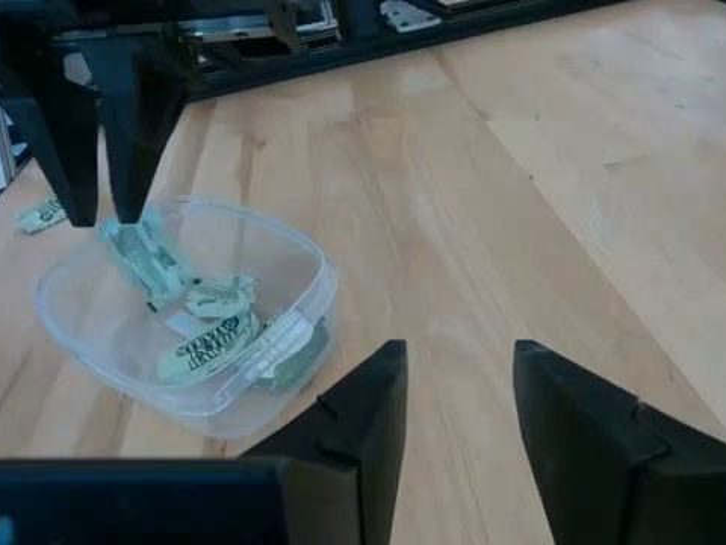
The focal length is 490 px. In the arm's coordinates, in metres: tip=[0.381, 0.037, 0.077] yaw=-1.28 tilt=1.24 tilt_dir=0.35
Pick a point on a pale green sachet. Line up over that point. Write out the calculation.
Pale green sachet: pixel (40, 217)
Spot straight below the gripper: (490, 522)
Offset right in the picture ≈ -0.317 m
Offset up in the picture ≈ 0.247 m
Picture right, in the arm's axes = (cos(yaw), sin(yaw)) = (cos(-1.28), sin(-1.28)) = (0.287, -0.958)
Picture up, in the arm's axes = (-sin(yaw), cos(yaw)) = (0.958, 0.287)
Move = offset right × picture right + offset up × picture up = -0.317 × (0.287, -0.958) + 0.247 × (0.958, 0.287) = (0.146, 0.375) m
Target = tip + move = (0.381, 0.037) + (0.146, 0.375) = (0.527, 0.412) m
Distance to move = √(0.146² + 0.375²) = 0.402 m
Lined up already (within 0.02 m)? 0.402 ≥ 0.02, so no
